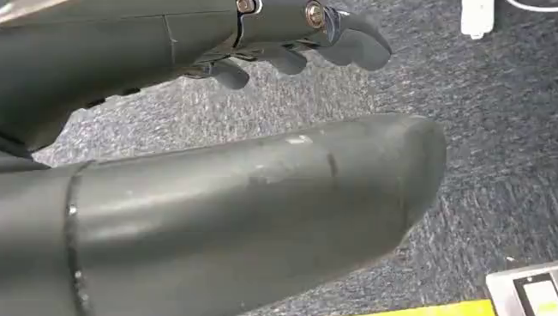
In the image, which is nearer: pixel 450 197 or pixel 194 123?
pixel 450 197

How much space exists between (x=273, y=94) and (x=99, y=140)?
55.0 cm

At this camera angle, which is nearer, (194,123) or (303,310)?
(303,310)

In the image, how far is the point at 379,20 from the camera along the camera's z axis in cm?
83.9

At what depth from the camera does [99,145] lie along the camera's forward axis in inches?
41.90

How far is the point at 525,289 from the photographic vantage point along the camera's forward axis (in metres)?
0.56

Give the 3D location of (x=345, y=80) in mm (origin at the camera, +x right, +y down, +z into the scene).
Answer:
(150, -174, 819)

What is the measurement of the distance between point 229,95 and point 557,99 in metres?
0.69

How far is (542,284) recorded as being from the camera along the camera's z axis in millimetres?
558

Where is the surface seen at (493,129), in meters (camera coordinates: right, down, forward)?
(0.392, -0.053, 0.661)

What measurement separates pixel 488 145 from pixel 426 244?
0.21m

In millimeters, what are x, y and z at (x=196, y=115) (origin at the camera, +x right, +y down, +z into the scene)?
(-214, -111, 958)

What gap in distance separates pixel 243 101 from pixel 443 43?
0.47 metres

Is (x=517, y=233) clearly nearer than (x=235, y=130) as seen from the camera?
Yes

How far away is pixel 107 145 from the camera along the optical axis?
105.0 cm

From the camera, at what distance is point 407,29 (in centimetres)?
80.0

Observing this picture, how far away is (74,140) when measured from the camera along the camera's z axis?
3.653ft

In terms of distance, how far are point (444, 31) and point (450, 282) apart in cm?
50.4

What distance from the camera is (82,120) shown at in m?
1.12

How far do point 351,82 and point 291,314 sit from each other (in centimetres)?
49.6

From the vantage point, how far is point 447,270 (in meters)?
0.62
